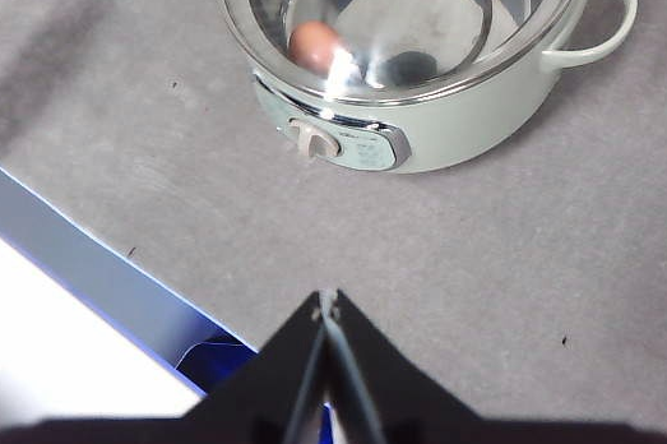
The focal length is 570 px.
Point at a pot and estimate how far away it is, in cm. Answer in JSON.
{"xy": [458, 120], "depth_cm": 36.4}
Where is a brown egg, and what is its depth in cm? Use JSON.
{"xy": [315, 44], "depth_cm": 46.4}
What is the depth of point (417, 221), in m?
0.453
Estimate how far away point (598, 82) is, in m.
0.458
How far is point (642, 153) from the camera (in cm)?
43.4
